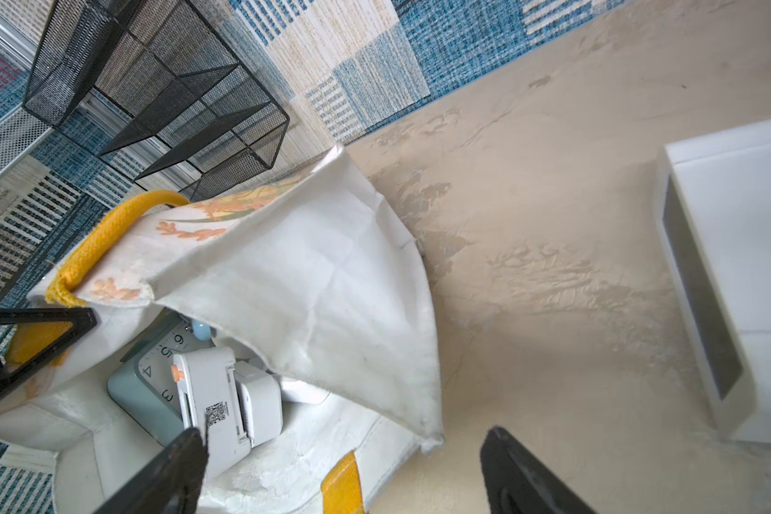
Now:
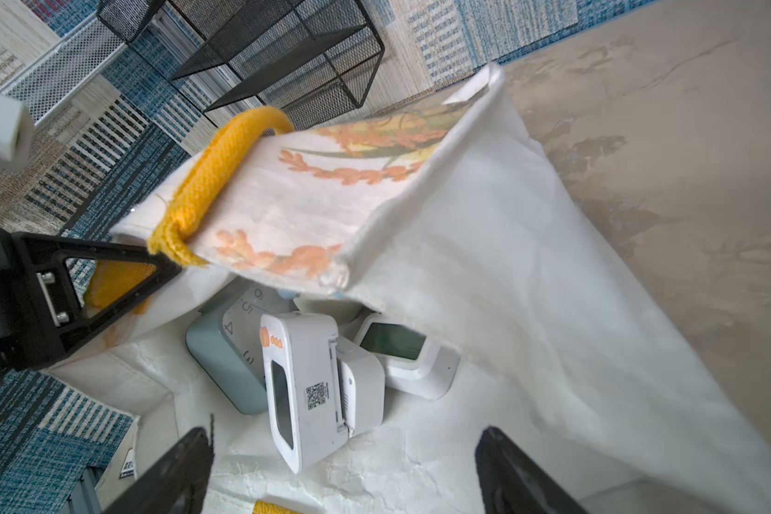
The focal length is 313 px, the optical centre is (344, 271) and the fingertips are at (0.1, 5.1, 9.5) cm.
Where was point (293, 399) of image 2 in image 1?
[195, 418]
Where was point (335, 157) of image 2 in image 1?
[200, 222]
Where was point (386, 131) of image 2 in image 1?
[246, 200]
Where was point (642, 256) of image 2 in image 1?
[455, 270]
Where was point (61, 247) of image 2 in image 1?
out of view
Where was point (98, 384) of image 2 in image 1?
[20, 432]
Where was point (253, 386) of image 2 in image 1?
[170, 418]
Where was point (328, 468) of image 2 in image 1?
[234, 477]
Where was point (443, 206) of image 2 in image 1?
[263, 246]
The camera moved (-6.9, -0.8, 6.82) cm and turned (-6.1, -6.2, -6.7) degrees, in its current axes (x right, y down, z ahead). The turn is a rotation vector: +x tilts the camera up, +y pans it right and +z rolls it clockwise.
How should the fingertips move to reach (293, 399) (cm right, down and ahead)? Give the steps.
In image 1: (195, 418)
Lens distortion: small
Without the rotation = (195, 418) rotated by (6.1, 6.2, 6.7) degrees = (227, 359)
Shift in x = 227 − 293 = -66 px
Pixels from centre = 227 − 344 = -117 px
Depth = (focal length × move right − pixels from centre × move ahead) / shift = (313 × (-6.9) − (-117) × 6.82) / (-66) = (-2159.7 − (-797.94)) / (-66) = -1361.76 / (-66) = 20.6 cm
Right of the camera ≈ -3.3 cm
Down from the camera ≈ 7.9 cm
Offset = (right, down, depth) − fingertips = (-3.3, 7.9, 20.6) − (0.1, 5.1, 9.5) = (-3.4, 2.8, 11.1) cm
Is that point where the fingertips would close? no
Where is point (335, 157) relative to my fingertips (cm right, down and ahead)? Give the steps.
In image 1: (200, 222)
Lens distortion: small
Without the rotation = (200, 222) rotated by (6.1, 6.2, 6.7) degrees = (245, 176)
Shift in x = 245 − 335 = -90 px
Pixels from centre = 245 − 344 = -99 px
Depth = (focal length × move right − pixels from centre × move ahead) / shift = (313 × (-6.9) − (-99) × 6.82) / (-90) = (-2159.7 − (-675.18)) / (-90) = -1484.52 / (-90) = 16.5 cm
Right of the camera ≈ -0.4 cm
Down from the camera ≈ -5.6 cm
Offset = (right, down, depth) − fingertips = (-0.4, -5.6, 16.5) − (0.1, 5.1, 9.5) = (-0.5, -10.7, 7.0) cm
Is that point where the fingertips would close? no
